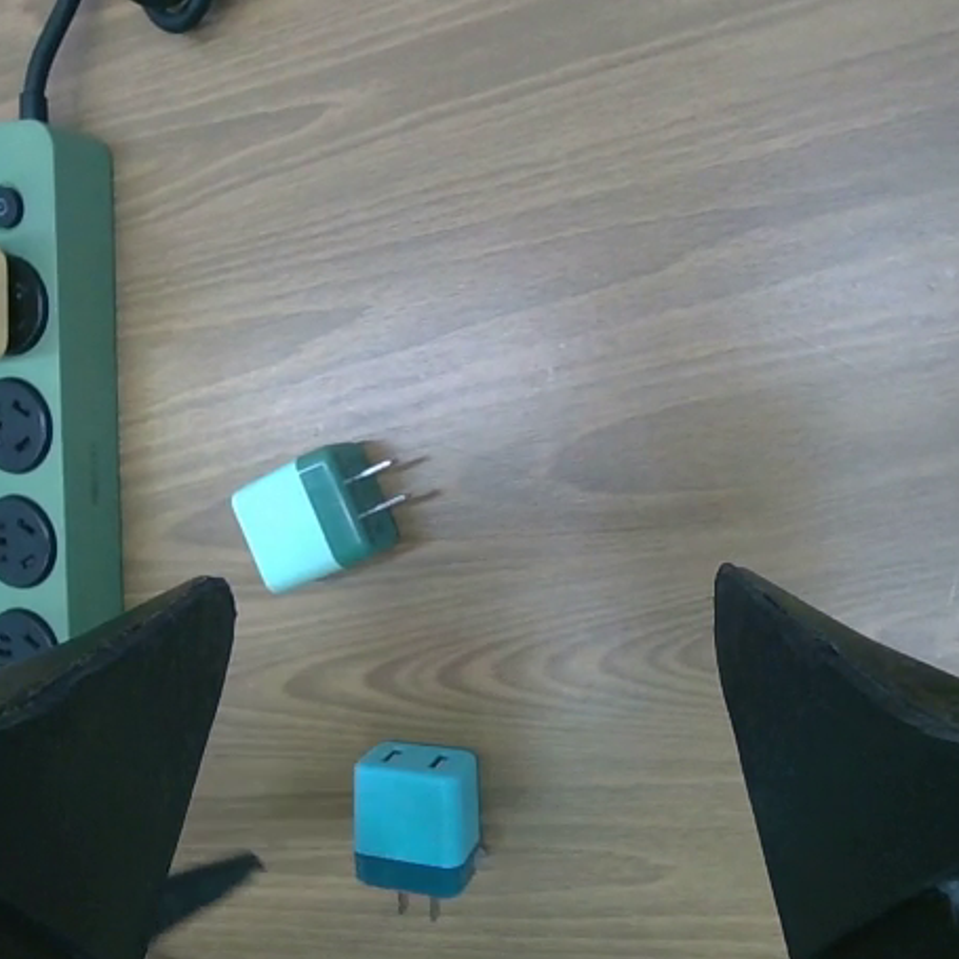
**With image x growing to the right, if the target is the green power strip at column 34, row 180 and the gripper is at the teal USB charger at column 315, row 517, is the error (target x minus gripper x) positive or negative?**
Negative

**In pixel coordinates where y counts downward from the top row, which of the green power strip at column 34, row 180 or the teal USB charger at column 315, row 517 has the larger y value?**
The teal USB charger

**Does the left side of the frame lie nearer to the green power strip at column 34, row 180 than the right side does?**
Yes

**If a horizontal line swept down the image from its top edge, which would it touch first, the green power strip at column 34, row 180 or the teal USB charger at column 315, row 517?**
The green power strip

